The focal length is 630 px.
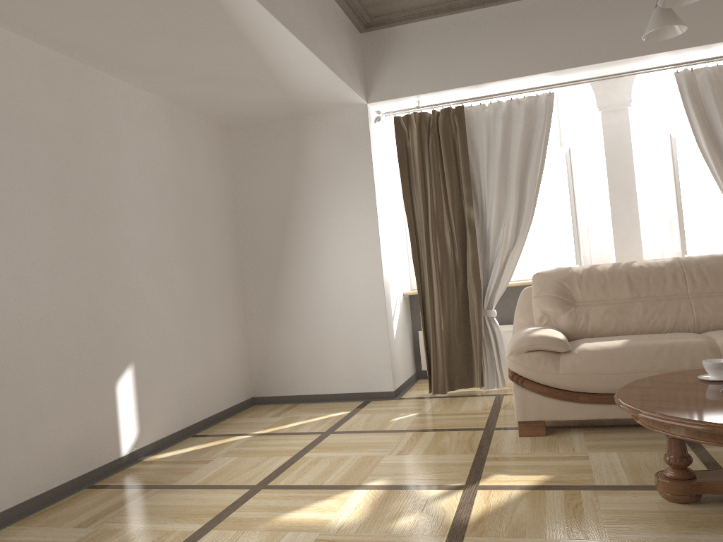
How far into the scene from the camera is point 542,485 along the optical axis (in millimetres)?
2630

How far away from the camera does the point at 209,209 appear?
477 cm

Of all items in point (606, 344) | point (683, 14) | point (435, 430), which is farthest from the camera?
point (683, 14)

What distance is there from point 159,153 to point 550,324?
278 cm

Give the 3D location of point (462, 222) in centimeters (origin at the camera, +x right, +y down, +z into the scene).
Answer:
(78, -37, 485)

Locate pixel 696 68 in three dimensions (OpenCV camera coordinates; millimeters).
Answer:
(2350, -1419, 4393)

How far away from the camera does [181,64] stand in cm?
370

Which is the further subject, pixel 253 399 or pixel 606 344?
pixel 253 399

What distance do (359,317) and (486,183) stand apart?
1.42m

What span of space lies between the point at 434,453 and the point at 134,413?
1.78m

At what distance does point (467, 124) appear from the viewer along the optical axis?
484 centimetres

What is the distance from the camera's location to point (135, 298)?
3808 millimetres

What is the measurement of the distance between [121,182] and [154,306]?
2.62 feet

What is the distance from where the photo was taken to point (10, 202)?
9.73 ft

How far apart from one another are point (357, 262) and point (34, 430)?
2597 mm

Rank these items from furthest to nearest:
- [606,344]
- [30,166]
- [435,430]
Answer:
1. [435,430]
2. [606,344]
3. [30,166]

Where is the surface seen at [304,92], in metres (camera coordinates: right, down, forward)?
(-0.40, -1.27, 4.43)

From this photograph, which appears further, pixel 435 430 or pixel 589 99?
pixel 589 99

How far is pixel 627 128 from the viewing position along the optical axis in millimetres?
4854

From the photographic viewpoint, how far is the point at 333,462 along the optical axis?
10.7 ft

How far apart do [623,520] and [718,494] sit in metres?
0.38

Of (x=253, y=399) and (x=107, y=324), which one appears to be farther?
(x=253, y=399)

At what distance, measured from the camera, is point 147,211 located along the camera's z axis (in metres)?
4.01
